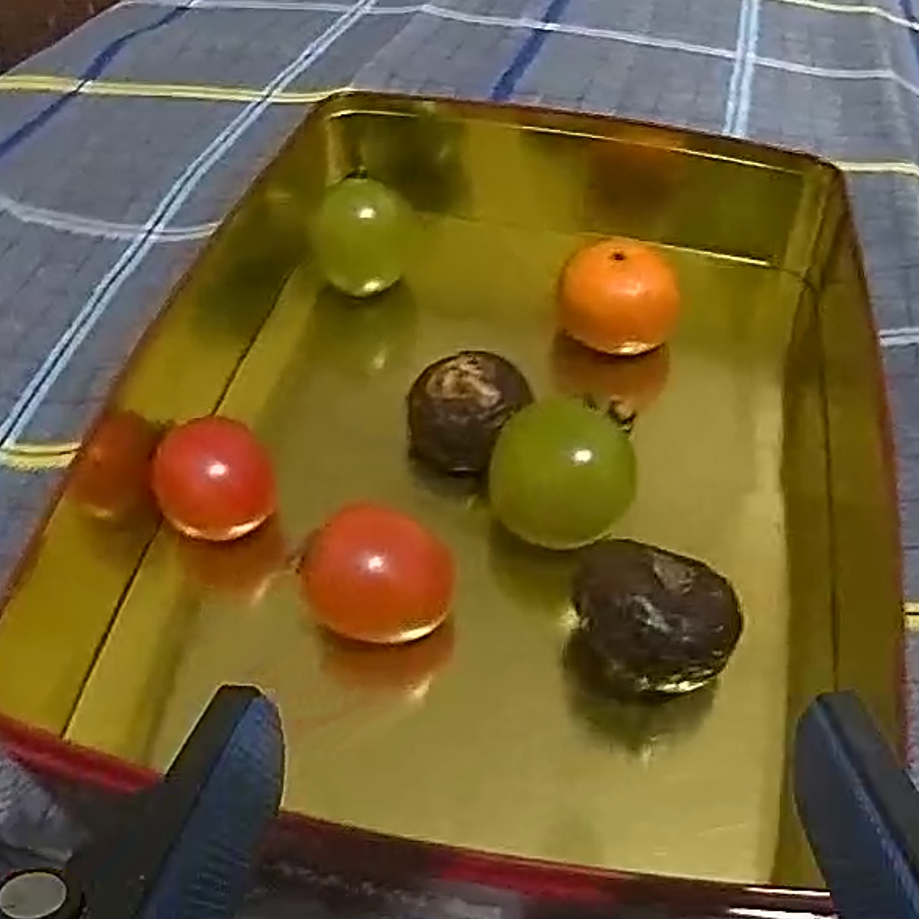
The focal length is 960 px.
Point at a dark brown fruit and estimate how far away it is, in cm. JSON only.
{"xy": [664, 623], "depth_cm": 20.1}
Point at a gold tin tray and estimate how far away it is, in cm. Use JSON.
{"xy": [464, 758], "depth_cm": 20.7}
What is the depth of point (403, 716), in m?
0.21
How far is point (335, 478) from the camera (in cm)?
25.7
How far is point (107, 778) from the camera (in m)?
0.15
